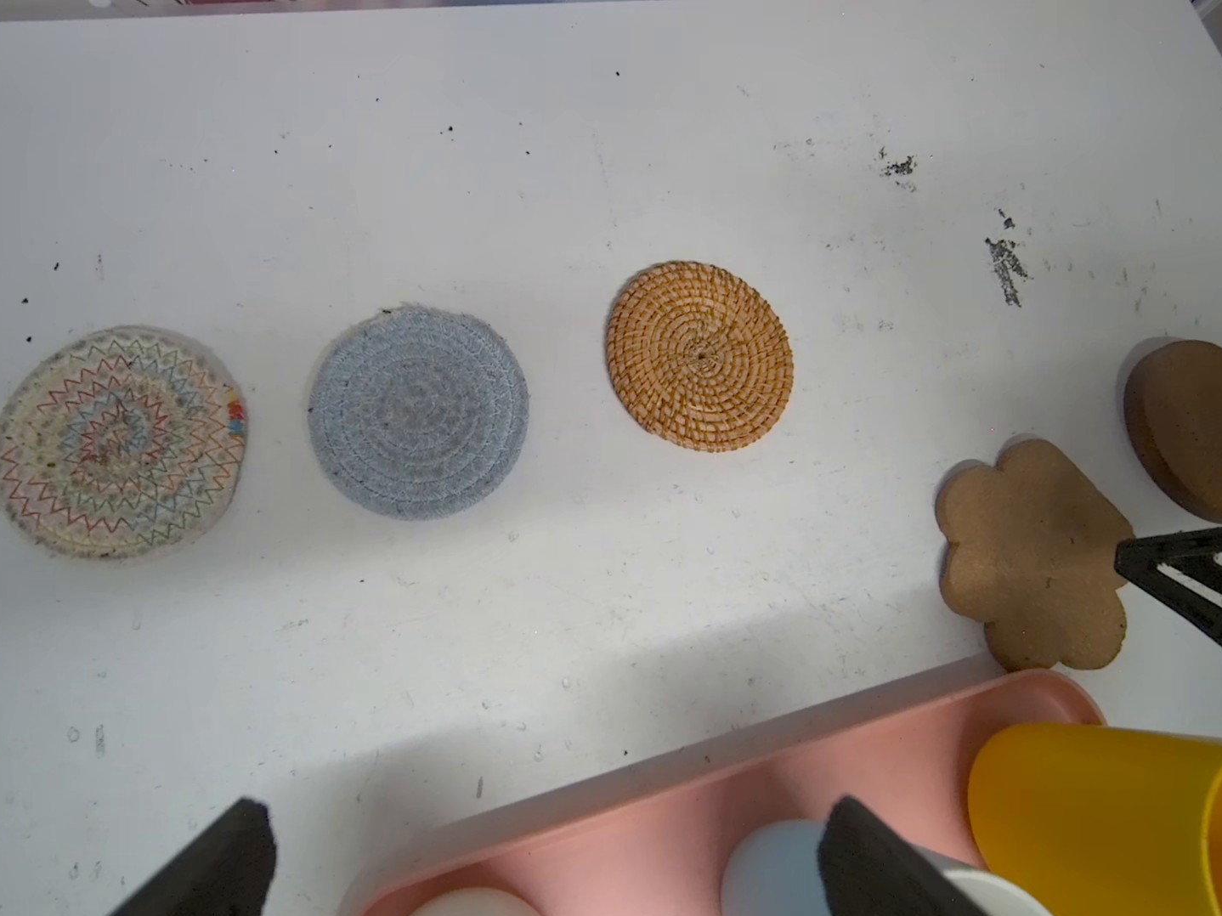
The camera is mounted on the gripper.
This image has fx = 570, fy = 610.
Find the true width of the grey-blue coaster at pixel (418, 405). I need it in centimetres. Leave out the unit.
10.6
The brown flower-shaped cork coaster at pixel (1030, 522) is how far from the grey-blue coaster at pixel (418, 405)? I need it in centimetres. Leave out the unit.
34.2
